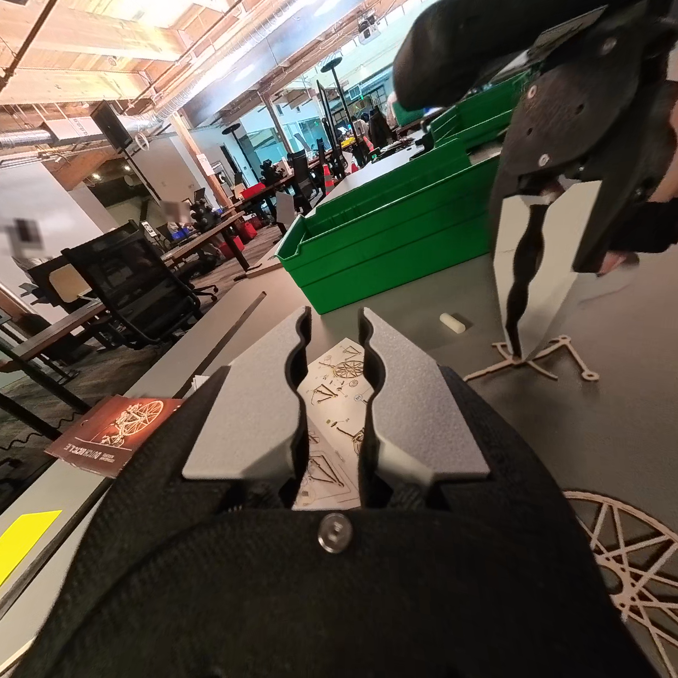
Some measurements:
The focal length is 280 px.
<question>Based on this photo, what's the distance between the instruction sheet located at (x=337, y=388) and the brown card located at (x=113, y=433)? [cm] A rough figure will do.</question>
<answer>29 centimetres</answer>
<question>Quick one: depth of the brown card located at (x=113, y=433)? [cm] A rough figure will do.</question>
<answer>34 centimetres</answer>
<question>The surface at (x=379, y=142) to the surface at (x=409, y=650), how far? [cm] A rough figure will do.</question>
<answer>459 centimetres</answer>
